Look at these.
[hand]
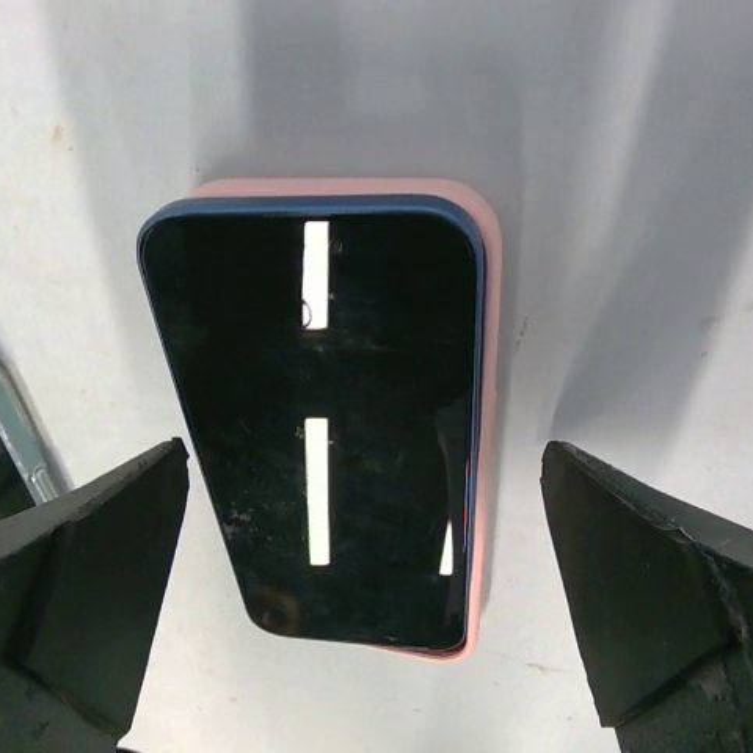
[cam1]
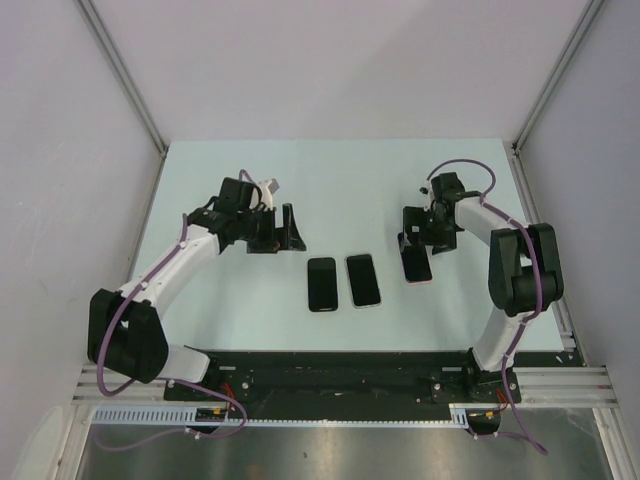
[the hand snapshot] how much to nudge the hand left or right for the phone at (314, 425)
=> left 1.2 cm
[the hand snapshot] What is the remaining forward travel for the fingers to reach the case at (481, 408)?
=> 0.7 cm
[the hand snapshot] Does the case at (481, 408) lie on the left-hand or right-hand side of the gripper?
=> right
